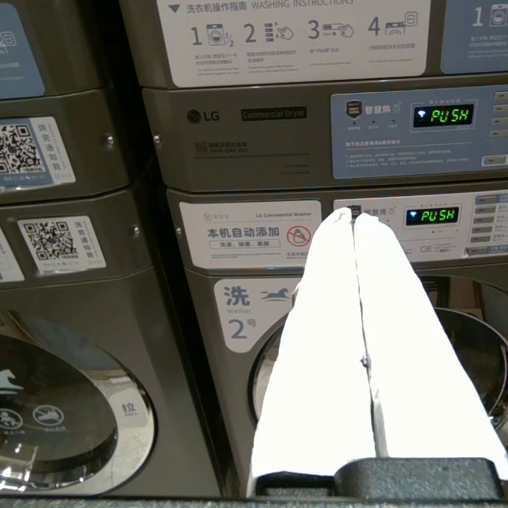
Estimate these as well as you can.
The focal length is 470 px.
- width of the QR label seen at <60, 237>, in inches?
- Roughly 3.8 in.
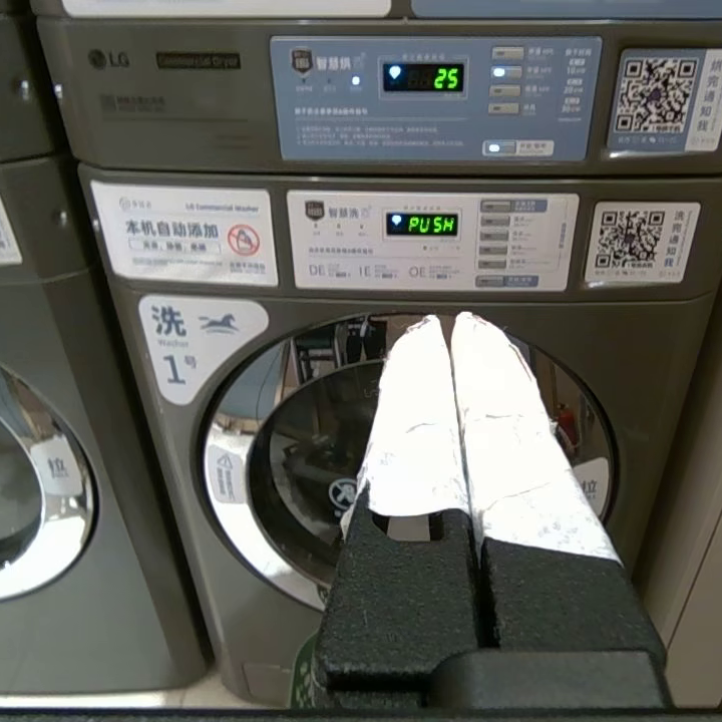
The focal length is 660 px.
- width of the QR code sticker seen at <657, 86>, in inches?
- Roughly 2.6 in.
